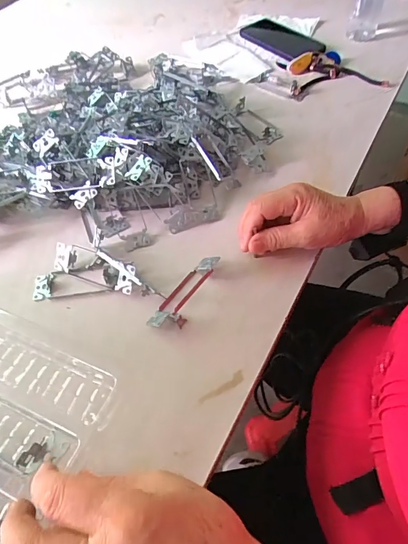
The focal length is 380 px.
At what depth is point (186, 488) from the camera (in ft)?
0.797

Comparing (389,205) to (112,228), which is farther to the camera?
(112,228)

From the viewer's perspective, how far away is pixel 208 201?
1.657ft

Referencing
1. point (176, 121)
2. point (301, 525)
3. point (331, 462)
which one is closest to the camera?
point (331, 462)

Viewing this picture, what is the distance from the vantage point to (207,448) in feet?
1.120

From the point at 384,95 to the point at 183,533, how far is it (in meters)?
0.647

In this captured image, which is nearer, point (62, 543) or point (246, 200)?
point (62, 543)

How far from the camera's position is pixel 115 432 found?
35.6 cm

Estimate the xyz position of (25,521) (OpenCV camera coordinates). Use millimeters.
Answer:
(-103, 144, 221)

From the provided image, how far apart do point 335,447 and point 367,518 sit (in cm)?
6.3

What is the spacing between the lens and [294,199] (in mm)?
408

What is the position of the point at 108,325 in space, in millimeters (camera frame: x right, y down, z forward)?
(-104, 58, 418)

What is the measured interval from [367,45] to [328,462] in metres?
0.697

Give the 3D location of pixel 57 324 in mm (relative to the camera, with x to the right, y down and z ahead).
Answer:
(-161, 58, 422)

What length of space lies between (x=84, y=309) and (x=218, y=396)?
6.98 inches

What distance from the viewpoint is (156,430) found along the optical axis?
1.167ft

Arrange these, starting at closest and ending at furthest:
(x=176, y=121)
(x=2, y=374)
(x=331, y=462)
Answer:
(x=2, y=374) < (x=331, y=462) < (x=176, y=121)

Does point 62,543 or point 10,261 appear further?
point 10,261

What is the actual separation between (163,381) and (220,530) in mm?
171

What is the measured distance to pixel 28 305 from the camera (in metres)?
0.437

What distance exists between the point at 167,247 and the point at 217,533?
314 mm

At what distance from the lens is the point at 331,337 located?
2.008 feet

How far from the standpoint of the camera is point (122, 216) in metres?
0.502
